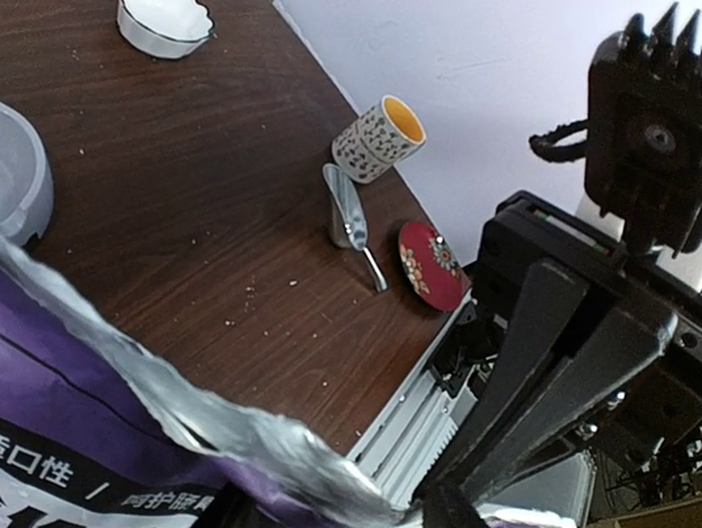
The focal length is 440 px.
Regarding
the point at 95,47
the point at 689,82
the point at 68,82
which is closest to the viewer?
the point at 689,82

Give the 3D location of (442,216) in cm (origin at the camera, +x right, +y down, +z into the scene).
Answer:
(17.4, -9.1, 82.5)

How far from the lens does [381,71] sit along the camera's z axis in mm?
782

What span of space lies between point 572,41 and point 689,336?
66.6 centimetres

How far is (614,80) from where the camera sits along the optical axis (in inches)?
2.76

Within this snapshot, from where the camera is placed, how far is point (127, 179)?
40.4 centimetres

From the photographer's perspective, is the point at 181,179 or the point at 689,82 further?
the point at 181,179

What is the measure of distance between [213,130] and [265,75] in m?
0.185

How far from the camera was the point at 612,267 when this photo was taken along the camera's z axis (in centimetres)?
12.2

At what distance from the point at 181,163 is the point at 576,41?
0.620 m

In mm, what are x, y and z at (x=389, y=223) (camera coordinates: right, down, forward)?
(60, -63, 688)

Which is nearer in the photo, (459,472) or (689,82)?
(689,82)

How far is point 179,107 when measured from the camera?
493 mm

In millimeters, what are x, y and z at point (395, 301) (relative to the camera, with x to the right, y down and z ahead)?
(62, 52, 614)

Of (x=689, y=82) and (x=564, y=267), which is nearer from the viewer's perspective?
(x=689, y=82)

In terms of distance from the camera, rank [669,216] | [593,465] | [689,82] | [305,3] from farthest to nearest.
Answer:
[593,465] → [305,3] → [669,216] → [689,82]

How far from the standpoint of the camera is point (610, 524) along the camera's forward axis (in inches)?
82.43

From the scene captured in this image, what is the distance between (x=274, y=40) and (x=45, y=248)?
1.862 feet

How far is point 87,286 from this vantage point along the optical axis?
33.3 centimetres

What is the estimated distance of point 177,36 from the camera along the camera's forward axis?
52.3cm

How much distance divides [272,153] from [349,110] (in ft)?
0.836

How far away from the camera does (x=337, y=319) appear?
0.522m

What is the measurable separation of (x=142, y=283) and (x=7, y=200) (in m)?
0.149
